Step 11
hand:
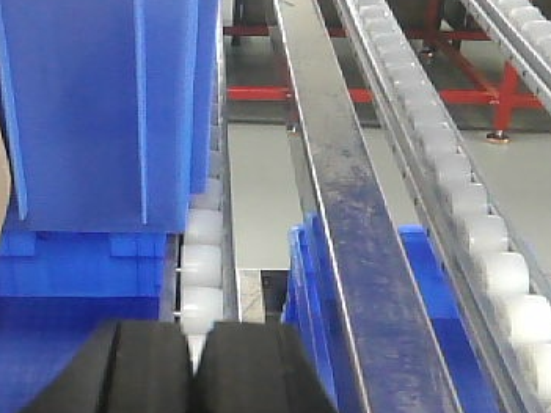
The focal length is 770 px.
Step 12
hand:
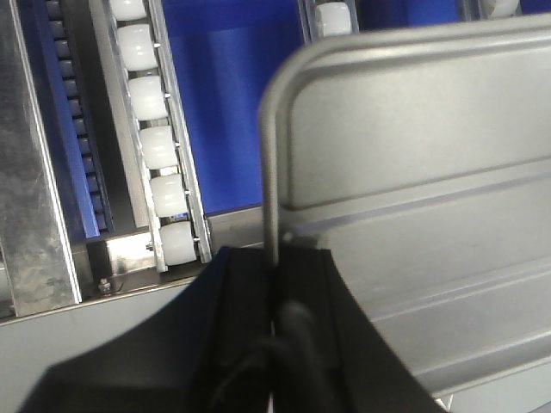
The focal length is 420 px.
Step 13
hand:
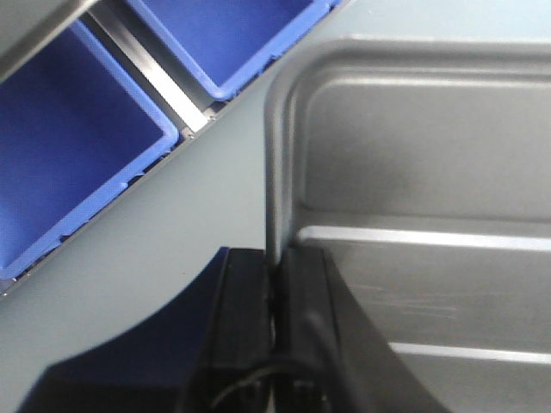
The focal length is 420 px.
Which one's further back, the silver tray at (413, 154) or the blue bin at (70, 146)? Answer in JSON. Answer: {"estimate": "blue bin"}
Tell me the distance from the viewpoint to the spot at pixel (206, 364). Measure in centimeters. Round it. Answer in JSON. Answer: {"estimate_cm": 7}
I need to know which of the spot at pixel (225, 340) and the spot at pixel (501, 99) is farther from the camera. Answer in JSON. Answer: {"estimate": "spot at pixel (501, 99)"}
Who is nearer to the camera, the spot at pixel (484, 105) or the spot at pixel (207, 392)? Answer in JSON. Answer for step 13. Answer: {"estimate": "spot at pixel (207, 392)"}
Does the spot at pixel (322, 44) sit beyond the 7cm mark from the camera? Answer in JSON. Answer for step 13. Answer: {"estimate": true}
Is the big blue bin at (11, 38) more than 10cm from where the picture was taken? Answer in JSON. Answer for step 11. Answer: {"estimate": true}
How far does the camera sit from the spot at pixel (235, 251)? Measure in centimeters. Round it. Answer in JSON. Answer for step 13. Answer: {"estimate_cm": 11}
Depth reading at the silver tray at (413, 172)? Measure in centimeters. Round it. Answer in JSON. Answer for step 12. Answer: {"estimate_cm": 14}
